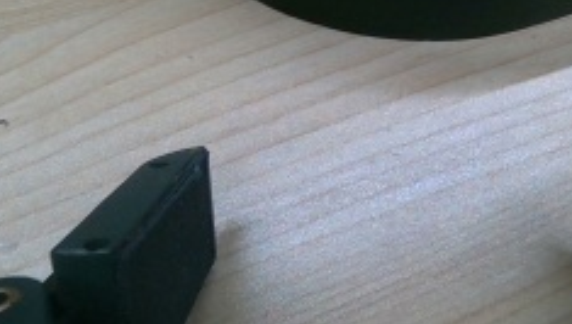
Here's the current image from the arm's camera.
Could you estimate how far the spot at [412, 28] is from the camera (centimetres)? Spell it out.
thirteen centimetres

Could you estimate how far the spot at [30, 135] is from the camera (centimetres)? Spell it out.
thirteen centimetres

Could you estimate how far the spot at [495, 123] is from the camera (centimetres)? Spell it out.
twelve centimetres

